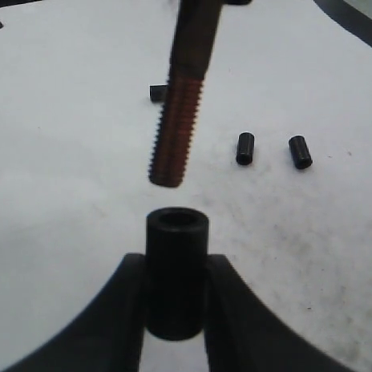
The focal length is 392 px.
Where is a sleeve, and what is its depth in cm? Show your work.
Pixel: (176, 269)
Edges: (174, 340), (177, 207)
Span in the image = √((177 - 174)² + (340 - 207)²) = 133 px
Physical span ≈ 3.7 cm
Depth = focal length · physical span / span in the image = 392 · 3.7 / 133 = 10.9 cm
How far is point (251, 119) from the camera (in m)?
0.465
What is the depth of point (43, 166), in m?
0.406
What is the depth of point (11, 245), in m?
0.347
